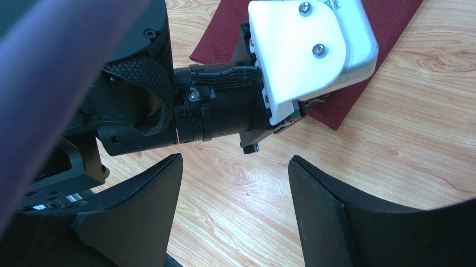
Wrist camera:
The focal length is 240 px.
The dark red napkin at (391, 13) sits 25 centimeters from the gripper's fingertips.
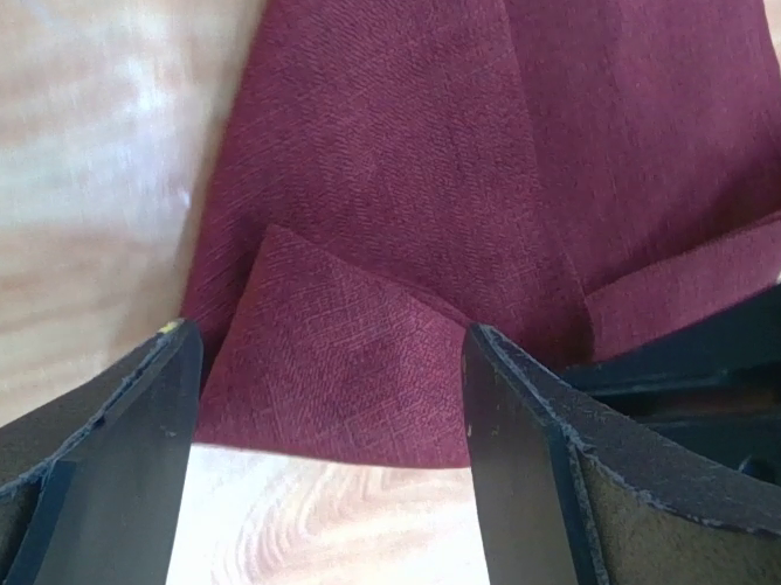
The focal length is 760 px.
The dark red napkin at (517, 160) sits 11 centimeters from the gripper's fingertips.
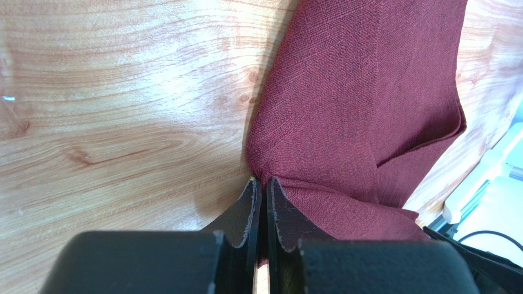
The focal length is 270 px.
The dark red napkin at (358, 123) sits 8 centimeters from the gripper's fingertips.
